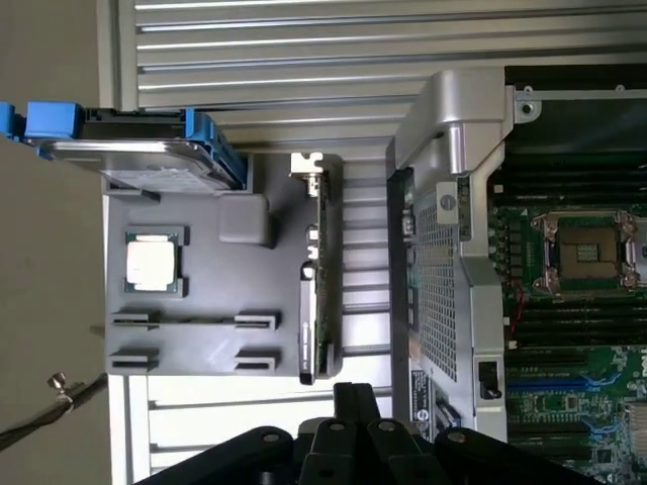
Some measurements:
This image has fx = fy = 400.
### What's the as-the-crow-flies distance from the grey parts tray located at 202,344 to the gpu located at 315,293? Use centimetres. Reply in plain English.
Straight line: 13.7 centimetres.

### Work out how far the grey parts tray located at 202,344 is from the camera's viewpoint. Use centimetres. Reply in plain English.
It's about 36.2 centimetres away.

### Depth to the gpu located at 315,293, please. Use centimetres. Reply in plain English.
Somewhere near 29.2 centimetres.

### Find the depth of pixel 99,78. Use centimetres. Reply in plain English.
Around 38.1 centimetres.

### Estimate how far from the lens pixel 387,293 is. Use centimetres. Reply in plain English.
Around 37.8 centimetres.

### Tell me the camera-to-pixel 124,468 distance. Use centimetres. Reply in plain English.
About 37.0 centimetres.

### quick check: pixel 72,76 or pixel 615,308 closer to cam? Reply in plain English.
Pixel 615,308 is the nearer one.

